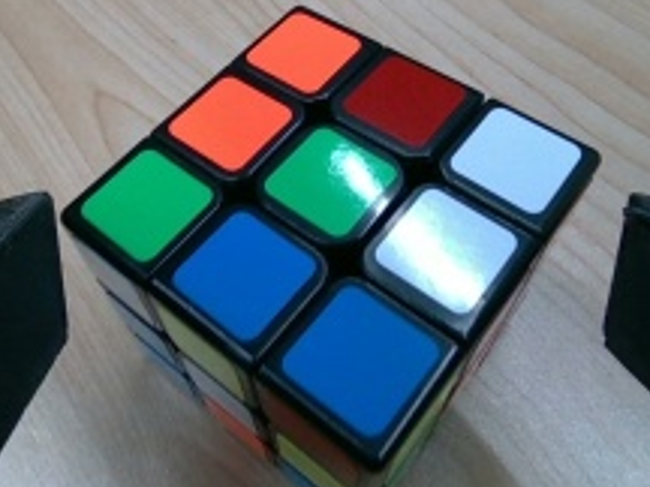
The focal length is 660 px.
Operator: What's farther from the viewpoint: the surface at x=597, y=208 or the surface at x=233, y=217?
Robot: The surface at x=597, y=208.
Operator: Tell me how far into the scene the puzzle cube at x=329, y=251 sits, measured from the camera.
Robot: About 0.082m.
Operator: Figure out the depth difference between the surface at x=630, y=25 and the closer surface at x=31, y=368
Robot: About 0.107m.
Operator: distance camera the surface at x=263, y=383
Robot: About 0.079m.
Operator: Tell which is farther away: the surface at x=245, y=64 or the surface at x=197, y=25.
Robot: The surface at x=197, y=25.
